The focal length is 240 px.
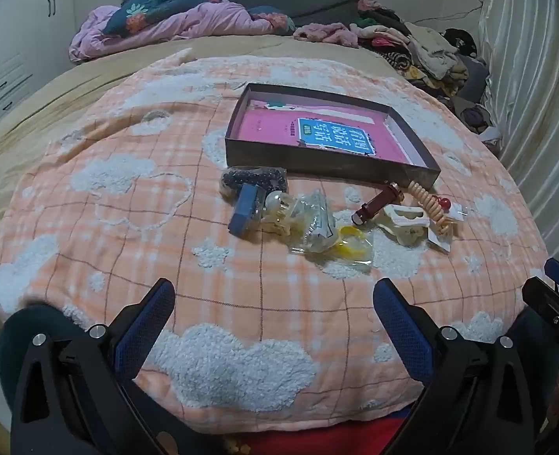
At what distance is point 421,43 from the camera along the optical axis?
1161mm

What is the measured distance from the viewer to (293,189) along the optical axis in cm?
28.2

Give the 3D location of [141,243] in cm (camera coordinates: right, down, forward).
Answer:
(-14.0, 1.7, 21.6)

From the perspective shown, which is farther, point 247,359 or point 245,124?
point 245,124

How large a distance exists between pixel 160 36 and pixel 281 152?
143.7 cm

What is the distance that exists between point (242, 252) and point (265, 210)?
0.150ft

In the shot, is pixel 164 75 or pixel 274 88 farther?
pixel 164 75

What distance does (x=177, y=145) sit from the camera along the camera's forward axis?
1.028ft

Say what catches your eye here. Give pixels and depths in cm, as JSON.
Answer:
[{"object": "box", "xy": [328, 164], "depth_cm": 28.5}]

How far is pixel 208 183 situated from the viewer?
0.880 ft

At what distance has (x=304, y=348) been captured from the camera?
18.5 cm

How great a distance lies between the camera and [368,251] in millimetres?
239

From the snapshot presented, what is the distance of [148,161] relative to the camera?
11.26 inches

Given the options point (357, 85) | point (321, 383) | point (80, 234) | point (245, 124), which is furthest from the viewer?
point (357, 85)

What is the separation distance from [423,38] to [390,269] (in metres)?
2.020

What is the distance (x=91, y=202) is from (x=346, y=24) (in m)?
2.221

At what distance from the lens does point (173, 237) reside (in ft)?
0.730

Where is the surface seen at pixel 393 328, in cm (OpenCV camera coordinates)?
(5.0, 4.4, 9.0)
